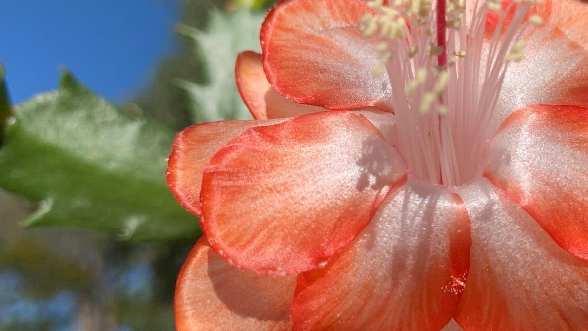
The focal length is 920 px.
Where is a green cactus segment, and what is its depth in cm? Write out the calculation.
Location: (91, 166)
Opposite edges: (8, 123), (199, 223)
Apparent size = √((199 − 8)² + (223 − 123)²) = 216 px
Physical size ≈ 3.1 cm
Distance from the camera = focal length × physical size / apparent size = 920 × 3.1 / 216 = 13.2 cm
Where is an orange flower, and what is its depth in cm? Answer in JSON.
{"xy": [431, 199], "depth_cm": 12.3}
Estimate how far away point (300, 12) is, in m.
0.126
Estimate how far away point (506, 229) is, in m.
0.121
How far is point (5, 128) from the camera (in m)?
0.132
